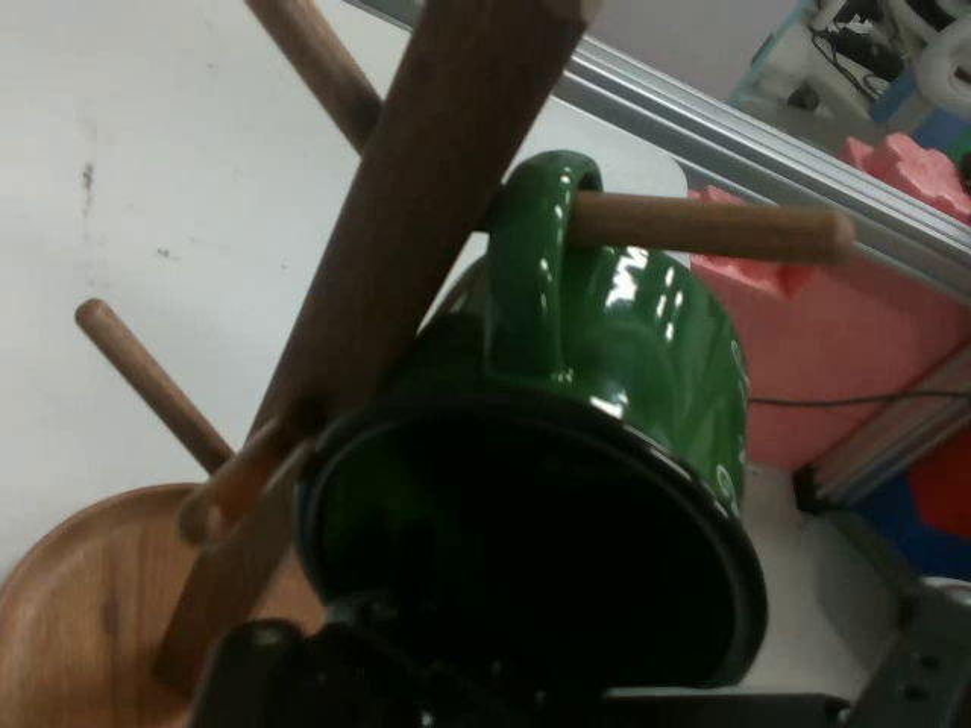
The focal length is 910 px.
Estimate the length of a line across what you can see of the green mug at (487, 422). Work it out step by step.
True size: about 8.2 cm
Edges: (329, 427), (743, 416)
Size in the image = sqrt((743 - 329)^2 + (427 - 416)^2) = 414 px
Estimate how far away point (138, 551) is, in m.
0.376
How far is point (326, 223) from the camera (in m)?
0.549
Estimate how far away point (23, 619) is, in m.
0.343
